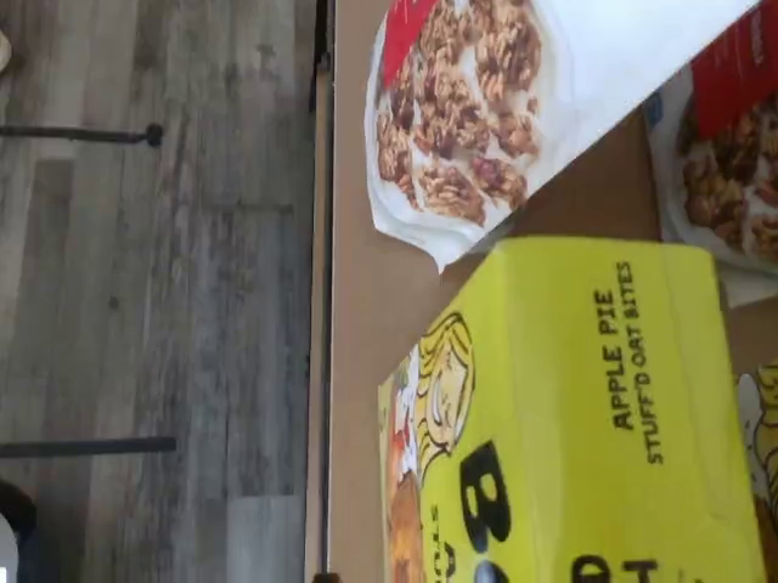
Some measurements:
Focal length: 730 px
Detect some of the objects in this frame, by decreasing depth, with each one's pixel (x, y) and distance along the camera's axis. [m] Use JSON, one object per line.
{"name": "white granola bag", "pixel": [491, 100], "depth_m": 0.216}
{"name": "yellow snack box", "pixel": [570, 415], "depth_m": 0.138}

